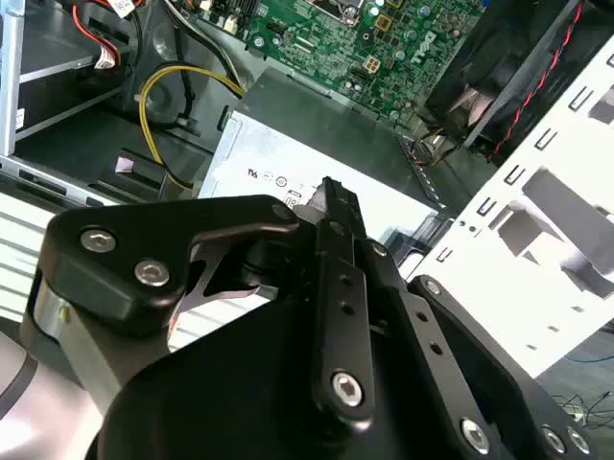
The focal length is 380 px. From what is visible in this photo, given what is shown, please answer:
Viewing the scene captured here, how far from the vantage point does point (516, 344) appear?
1.657 feet

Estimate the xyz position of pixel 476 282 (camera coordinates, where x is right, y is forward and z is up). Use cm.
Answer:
(20.3, 45.2, -6.6)

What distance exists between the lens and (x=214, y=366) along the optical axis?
0.219ft

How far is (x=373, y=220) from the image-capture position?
9.18 inches

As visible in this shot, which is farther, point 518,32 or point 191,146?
point 191,146

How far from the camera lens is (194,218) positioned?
96 millimetres

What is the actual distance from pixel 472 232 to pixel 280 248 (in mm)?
147

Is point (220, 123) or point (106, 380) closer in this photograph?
point (106, 380)

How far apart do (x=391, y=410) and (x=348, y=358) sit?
1.4 cm

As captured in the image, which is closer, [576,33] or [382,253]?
[382,253]

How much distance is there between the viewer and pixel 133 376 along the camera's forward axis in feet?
0.200

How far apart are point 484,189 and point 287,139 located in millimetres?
111

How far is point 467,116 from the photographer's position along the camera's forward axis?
0.236 meters

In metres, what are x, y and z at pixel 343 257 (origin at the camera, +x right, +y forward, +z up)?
(0.011, 0.108, -0.009)

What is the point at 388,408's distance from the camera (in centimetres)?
7.4

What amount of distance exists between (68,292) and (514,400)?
3.89 inches

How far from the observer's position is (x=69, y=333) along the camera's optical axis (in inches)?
2.98

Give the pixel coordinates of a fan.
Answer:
[508, 67]
